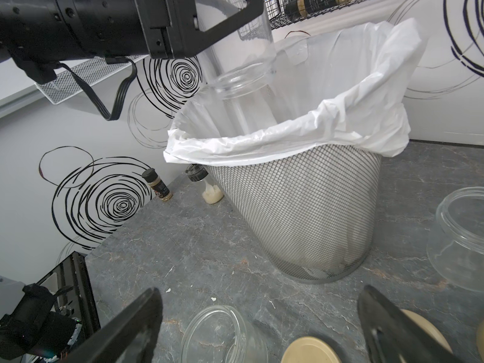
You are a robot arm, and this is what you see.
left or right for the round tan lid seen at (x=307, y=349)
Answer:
Right.
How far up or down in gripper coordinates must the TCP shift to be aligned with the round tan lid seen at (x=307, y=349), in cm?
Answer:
22 cm down.
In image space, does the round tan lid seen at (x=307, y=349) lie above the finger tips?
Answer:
No.
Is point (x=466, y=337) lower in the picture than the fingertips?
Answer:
Yes.
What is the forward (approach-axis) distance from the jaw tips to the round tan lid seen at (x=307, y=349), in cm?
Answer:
8 cm.
